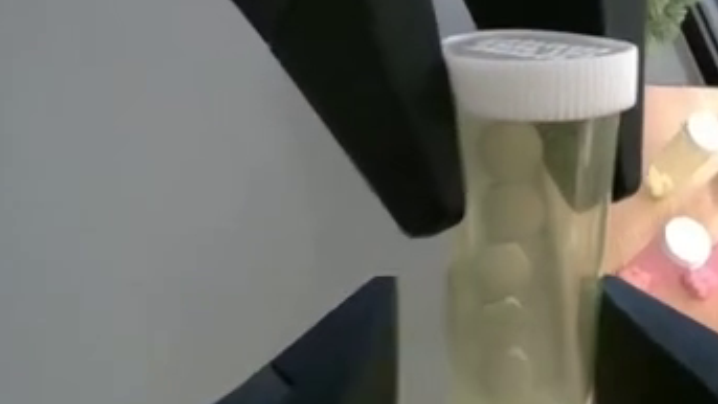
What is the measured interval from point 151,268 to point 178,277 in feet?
0.05

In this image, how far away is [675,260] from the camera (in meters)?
0.33

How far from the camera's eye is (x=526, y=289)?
0.285ft

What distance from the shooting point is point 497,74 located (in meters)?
0.08

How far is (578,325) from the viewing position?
91 millimetres

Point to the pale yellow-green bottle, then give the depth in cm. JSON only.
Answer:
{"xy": [522, 245], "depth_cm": 8.4}

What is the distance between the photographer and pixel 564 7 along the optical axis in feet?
0.34

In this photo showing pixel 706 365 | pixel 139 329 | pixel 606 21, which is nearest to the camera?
pixel 706 365

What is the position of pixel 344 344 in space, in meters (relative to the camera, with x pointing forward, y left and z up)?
(0.080, 0.002, -0.017)

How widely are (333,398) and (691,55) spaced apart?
0.59 m

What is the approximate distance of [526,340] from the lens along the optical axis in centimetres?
8.9

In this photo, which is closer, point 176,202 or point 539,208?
point 539,208

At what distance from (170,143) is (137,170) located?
27 mm

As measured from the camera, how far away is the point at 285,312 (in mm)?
389

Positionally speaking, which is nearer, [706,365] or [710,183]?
[706,365]

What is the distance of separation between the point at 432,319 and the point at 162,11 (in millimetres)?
277

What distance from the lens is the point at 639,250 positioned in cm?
39.6

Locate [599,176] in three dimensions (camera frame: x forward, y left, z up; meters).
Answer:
(0.084, -0.031, 0.003)
